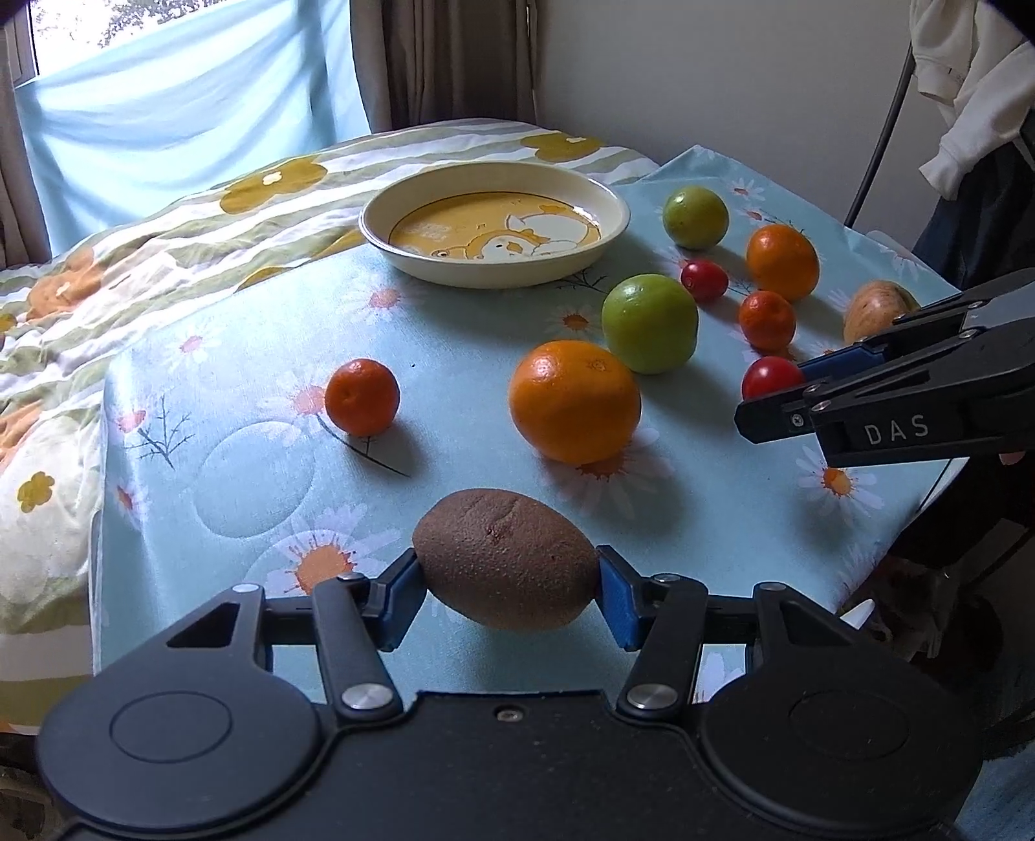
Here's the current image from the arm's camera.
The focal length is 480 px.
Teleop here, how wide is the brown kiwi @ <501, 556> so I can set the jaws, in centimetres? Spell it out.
Five centimetres
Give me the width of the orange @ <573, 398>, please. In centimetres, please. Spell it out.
Six centimetres
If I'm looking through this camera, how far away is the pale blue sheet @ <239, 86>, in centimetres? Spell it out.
Ninety-eight centimetres
